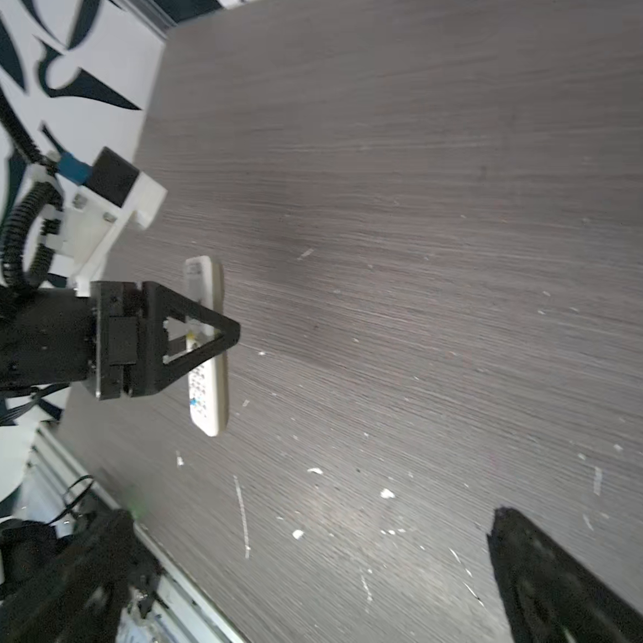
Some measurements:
The gap between the jaw tips and the remote control at (208, 407) is about 21.4 cm.
